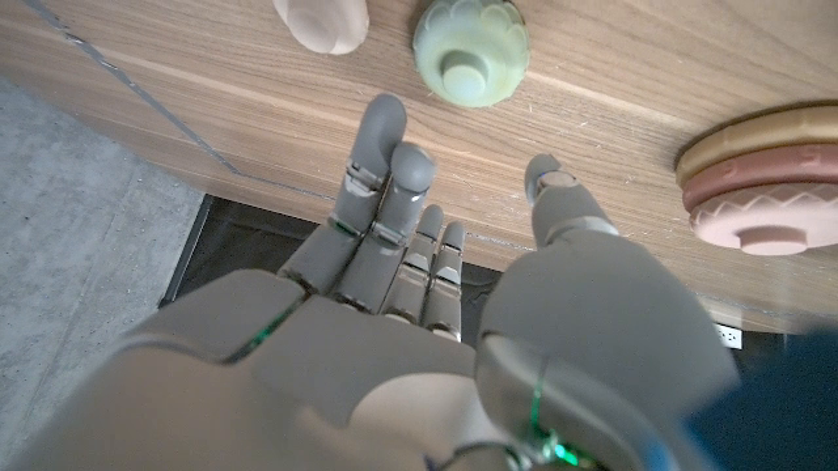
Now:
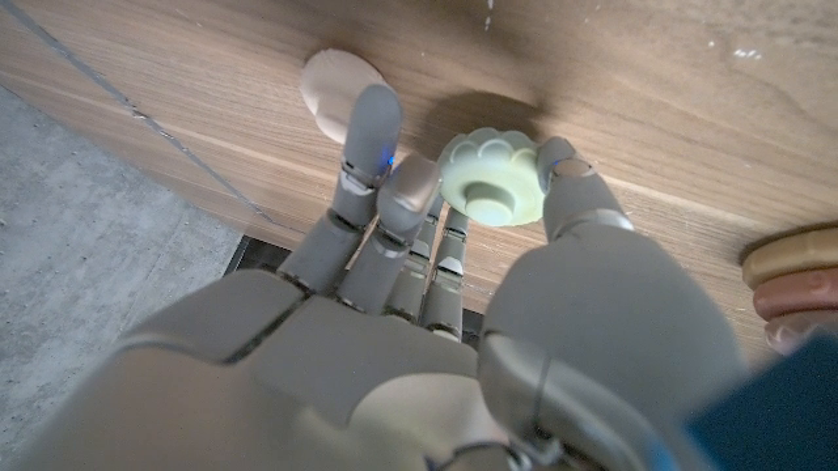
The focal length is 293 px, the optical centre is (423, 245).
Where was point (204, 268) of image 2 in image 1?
[167, 230]
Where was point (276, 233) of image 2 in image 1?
[243, 187]
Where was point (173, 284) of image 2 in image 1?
[133, 247]
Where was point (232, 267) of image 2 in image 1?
[197, 230]
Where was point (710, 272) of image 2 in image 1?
[651, 182]
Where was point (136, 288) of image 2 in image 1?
[93, 251]
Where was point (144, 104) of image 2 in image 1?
[79, 23]
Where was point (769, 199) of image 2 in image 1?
[696, 96]
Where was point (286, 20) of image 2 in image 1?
out of view
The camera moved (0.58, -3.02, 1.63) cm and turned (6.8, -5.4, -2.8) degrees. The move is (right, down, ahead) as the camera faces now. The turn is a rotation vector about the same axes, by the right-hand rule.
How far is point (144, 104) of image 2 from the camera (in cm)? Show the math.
Match in image 1: (79, 23)
Lens distortion: small, but non-square pixels can throw off triangulation
Estimated depth ≈ 26.1 cm
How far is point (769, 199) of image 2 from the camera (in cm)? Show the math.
Match in image 1: (696, 96)
Lens distortion: small, but non-square pixels can throw off triangulation
Estimated depth ≈ 14.2 cm
